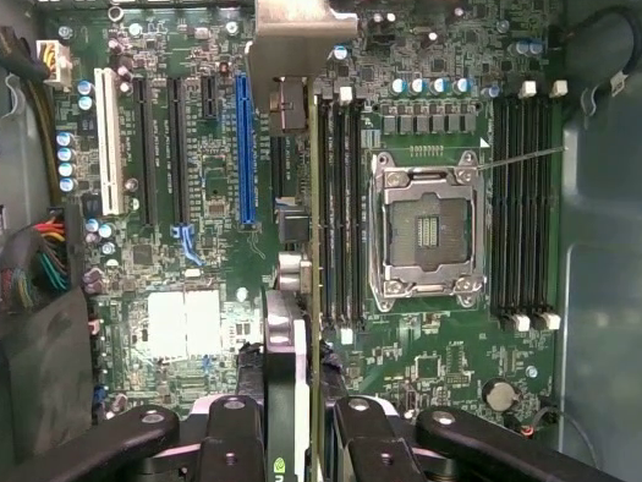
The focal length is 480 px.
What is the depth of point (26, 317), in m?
0.216
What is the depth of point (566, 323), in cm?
31.5
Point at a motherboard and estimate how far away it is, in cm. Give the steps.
Position in the image: (438, 100)
Endpoints: (86, 232), (557, 194)
Size in the image = √((557 - 86)² + (232 - 194)²) = 473 px
Actual size ≈ 30.1 cm
Depth = focal length · actual size / size in the image = 480 · 30.1 / 473 = 30.5 cm
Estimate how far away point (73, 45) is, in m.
0.288
